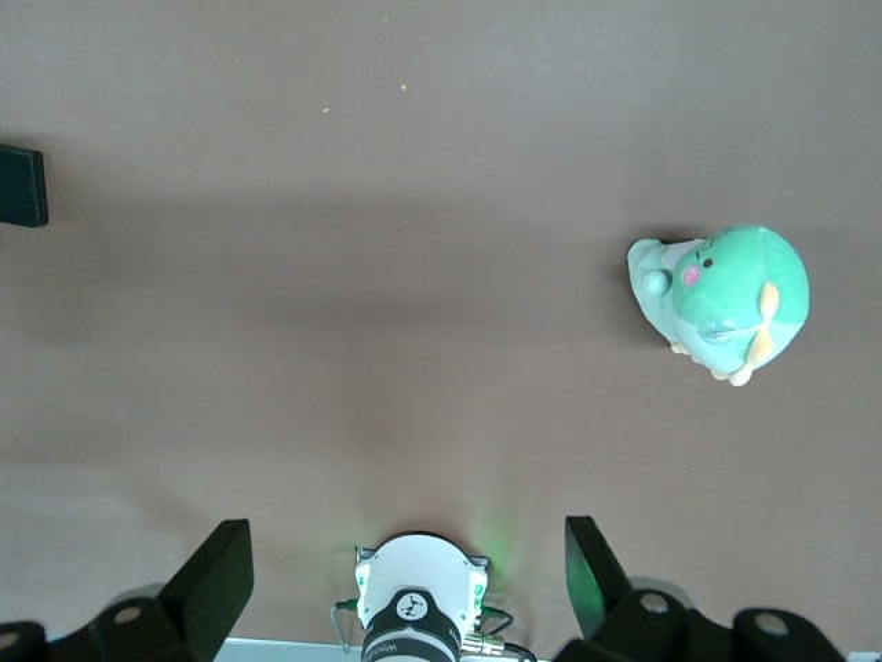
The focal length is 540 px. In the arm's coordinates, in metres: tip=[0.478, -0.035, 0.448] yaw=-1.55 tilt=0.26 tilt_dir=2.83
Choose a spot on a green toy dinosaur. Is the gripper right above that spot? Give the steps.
Green toy dinosaur: pixel (720, 299)
Spot straight below the gripper: (466, 240)
Gap right in the image ~ 0.208 m
Gap up in the image ~ -0.013 m
Image right, in the arm's axes = (cos(yaw), sin(yaw)) = (cos(-1.55), sin(-1.55)) = (0.021, -1.000)
Image up, in the arm's axes = (-sin(yaw), cos(yaw)) = (1.000, 0.021)
Move = gap right * image right + gap up * image up = 0.208 * (0.021, -1.000) + (-0.013) * (1.000, 0.021) = (-0.009, -0.208) m
New position = tip + move = (0.478, -0.035) + (-0.009, -0.208) = (0.469, -0.243) m
Distance to move = sqrt((-0.009)**2 + (-0.208)**2) = 0.208 m
Lined up (within 0.02 m)? 0.208 >= 0.02, so no
